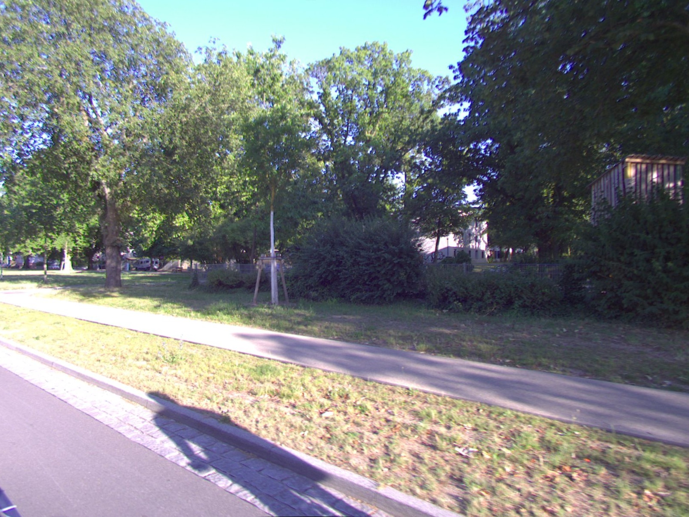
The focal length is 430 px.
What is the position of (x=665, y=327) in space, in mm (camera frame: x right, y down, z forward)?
(5374, 1120, 7624)

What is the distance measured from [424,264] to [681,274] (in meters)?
5.47

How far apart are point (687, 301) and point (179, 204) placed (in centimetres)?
1837

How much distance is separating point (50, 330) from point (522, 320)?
33.7 ft

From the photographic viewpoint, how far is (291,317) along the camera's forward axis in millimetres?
9697

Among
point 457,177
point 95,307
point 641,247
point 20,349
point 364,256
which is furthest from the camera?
point 457,177

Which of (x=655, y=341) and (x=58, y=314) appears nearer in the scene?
(x=655, y=341)

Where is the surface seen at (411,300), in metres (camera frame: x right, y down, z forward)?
(1.78, 1.07, 11.55)

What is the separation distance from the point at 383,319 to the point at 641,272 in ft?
15.4

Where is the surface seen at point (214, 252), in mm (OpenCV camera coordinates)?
(-9703, -429, 31368)

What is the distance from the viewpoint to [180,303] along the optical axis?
13.3 m

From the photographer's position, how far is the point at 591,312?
29.8 feet

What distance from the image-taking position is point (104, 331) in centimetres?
904

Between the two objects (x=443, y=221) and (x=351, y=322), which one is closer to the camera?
(x=351, y=322)

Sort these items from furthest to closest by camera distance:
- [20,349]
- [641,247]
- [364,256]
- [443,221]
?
[443,221], [364,256], [641,247], [20,349]

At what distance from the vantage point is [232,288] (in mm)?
16128

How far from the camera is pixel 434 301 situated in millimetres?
10445

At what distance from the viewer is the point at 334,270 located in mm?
11999

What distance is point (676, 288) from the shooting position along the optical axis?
25.0 feet

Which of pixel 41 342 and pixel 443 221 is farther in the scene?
pixel 443 221

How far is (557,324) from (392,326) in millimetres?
2983

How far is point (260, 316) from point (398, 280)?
12.0ft

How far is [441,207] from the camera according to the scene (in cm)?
5451
